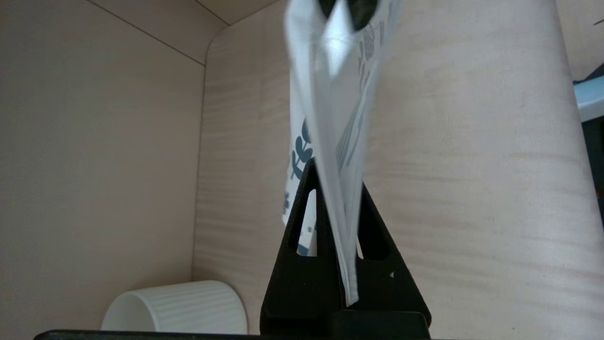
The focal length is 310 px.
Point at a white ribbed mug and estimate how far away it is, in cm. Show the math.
Location: (191, 307)
Opposite edges: (111, 304), (243, 308)
Apparent size = √((243 - 111)² + (308 - 304)²) = 132 px
True size ≈ 11.7 cm
Depth = focal length × true size / apparent size = 310 × 11.7 / 132 = 27.5 cm
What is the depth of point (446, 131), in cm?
23.5
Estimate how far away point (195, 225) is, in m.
0.374
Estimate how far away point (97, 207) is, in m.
0.288
